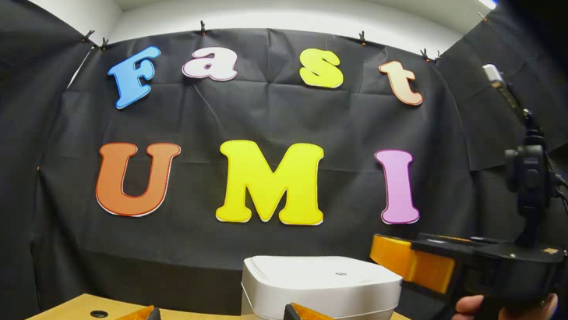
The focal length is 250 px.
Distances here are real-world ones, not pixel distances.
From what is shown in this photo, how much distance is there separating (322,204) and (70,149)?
930 mm

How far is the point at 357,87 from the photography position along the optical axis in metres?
1.001

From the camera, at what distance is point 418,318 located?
66.2 cm

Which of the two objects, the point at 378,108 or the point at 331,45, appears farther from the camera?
the point at 331,45

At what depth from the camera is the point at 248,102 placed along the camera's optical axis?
0.890 meters

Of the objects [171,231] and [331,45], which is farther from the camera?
[331,45]

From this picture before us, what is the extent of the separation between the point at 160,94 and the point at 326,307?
94.8cm

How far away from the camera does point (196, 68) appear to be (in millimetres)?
923

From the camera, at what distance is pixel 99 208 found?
627mm

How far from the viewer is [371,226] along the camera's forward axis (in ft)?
2.577

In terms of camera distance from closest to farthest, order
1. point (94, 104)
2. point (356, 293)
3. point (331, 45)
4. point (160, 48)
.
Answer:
point (356, 293) < point (94, 104) < point (160, 48) < point (331, 45)

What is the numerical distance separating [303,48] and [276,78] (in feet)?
0.871

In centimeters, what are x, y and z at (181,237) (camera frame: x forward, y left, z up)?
(66.2, 30.2, -26.0)

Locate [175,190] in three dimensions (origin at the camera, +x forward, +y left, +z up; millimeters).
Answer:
(720, 338, -104)

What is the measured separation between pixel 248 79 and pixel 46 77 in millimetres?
827

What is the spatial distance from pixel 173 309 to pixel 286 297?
0.598 meters

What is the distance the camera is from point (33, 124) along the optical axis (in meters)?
0.543

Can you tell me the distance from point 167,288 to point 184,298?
2.45 inches

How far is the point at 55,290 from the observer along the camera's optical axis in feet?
1.517

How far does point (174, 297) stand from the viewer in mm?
578

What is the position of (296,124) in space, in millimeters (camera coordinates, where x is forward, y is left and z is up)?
(893, -48, 146)

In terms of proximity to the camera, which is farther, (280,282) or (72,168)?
(72,168)

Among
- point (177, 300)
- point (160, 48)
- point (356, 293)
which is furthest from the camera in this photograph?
point (160, 48)
